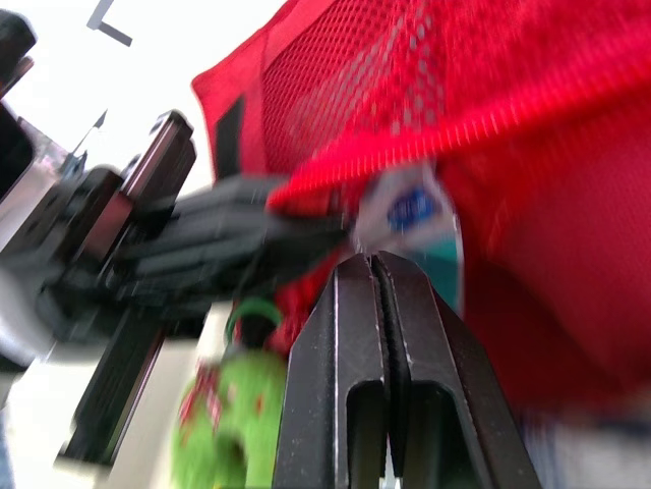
- camera range to the point at <251, 334>: 0.130 meters
- measured distance the point at <237, 277> to the point at <163, 178>: 0.054 meters
- the point at <213, 465> observed depth: 0.120 meters
- closer to viewer the point at <163, 178> vs the point at <237, 277>: the point at <237, 277>
- the point at <301, 230> depth (from camera): 0.100 meters
- camera range to the point at <127, 297>: 0.117 meters
